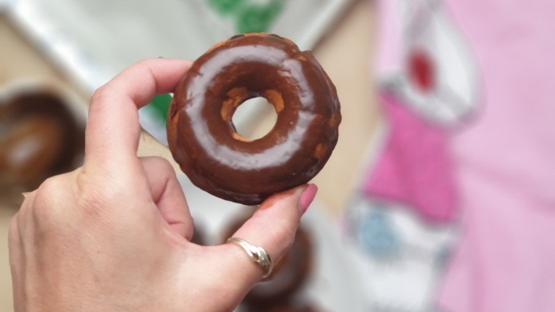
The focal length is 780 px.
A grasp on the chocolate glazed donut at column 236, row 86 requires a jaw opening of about 7 centimetres.
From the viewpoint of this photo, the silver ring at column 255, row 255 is 30 centimetres away.
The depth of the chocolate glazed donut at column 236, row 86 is 33 centimetres.
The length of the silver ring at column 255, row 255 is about 2 centimetres.
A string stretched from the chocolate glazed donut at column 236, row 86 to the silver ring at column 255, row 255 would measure 7 centimetres.
